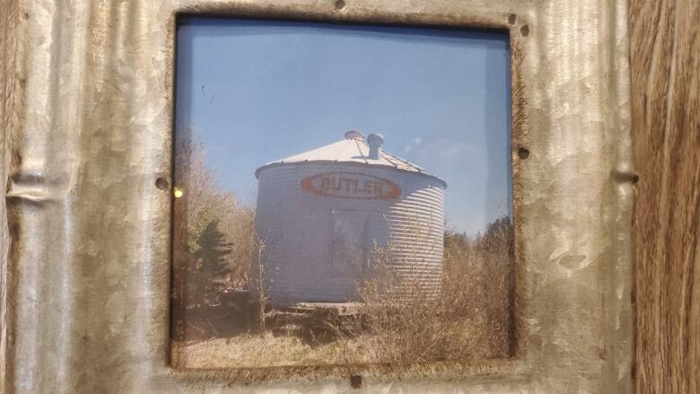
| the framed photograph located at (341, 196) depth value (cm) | 26.6 |
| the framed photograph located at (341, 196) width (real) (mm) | 127 |
